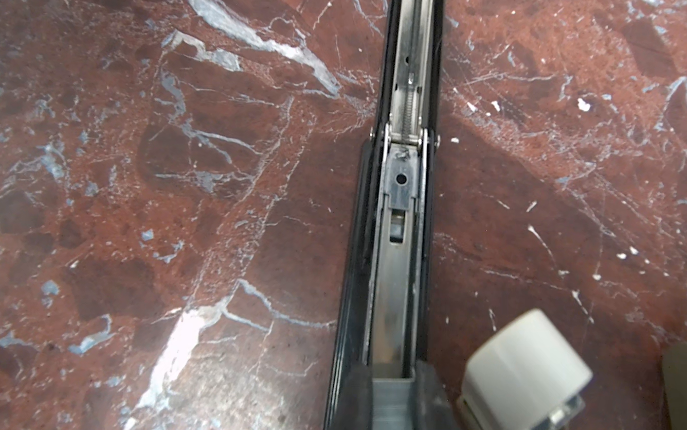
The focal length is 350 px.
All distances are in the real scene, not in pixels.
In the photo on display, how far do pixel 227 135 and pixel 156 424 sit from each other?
0.342ft

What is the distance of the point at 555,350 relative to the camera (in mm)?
70

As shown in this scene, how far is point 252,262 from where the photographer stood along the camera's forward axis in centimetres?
14.8

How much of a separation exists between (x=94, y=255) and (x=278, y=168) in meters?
0.08

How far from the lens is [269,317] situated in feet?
0.47

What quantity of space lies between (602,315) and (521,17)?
13.4 centimetres

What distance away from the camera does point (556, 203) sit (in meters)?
0.14

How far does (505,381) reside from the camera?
0.233 feet

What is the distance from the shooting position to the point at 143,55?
0.537ft

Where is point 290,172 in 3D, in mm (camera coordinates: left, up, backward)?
(22, 17, -152)

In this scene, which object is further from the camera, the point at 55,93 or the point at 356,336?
the point at 55,93

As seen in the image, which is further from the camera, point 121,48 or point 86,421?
point 121,48

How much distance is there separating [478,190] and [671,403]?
0.10 meters

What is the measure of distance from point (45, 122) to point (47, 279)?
0.06m

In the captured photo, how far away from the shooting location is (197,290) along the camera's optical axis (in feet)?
0.48

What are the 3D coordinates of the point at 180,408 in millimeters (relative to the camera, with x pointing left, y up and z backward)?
(58, -65, -142)

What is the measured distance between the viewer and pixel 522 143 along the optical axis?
0.480ft

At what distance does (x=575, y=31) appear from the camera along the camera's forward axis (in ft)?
0.50

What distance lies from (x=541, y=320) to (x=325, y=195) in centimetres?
9.6

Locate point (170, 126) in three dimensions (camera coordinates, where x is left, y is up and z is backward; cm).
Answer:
(7.3, 3.7, -15.8)
